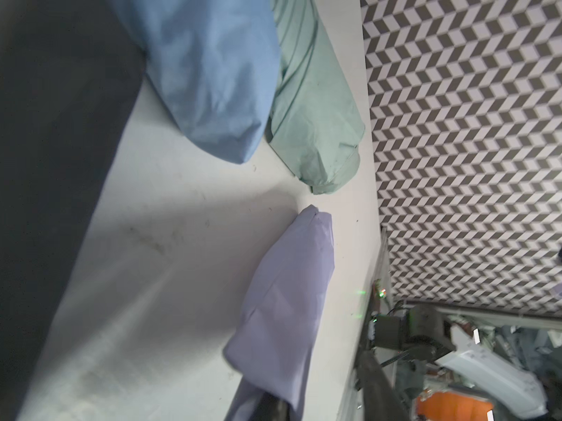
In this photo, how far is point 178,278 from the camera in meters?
0.119

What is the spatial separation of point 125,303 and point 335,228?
0.830 feet

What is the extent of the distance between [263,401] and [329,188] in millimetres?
182

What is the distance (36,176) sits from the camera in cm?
7.5

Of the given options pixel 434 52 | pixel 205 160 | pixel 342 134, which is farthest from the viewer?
pixel 434 52

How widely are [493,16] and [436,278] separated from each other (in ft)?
2.002

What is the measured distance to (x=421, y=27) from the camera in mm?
442

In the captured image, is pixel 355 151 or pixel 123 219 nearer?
pixel 123 219

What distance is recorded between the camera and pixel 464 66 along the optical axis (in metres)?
0.434

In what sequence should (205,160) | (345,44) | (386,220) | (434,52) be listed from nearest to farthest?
(205,160) → (345,44) → (434,52) → (386,220)

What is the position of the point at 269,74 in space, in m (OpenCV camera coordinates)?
(-0.003, -0.048, 0.094)

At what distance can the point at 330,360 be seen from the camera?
29.6 centimetres

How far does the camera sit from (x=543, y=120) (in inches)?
16.00

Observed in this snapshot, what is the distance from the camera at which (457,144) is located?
496 mm

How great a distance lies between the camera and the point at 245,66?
0.088 metres

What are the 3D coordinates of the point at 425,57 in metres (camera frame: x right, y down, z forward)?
(0.296, -0.292, 0.459)

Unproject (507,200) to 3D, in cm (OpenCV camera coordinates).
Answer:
(54.2, -2.5, 49.3)

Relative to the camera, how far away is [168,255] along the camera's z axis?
115 mm

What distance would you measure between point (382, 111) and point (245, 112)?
54.4 cm

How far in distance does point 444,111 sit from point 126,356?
24.52 inches

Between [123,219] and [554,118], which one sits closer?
[123,219]

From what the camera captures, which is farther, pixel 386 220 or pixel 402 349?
pixel 386 220

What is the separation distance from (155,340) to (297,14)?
0.170 metres
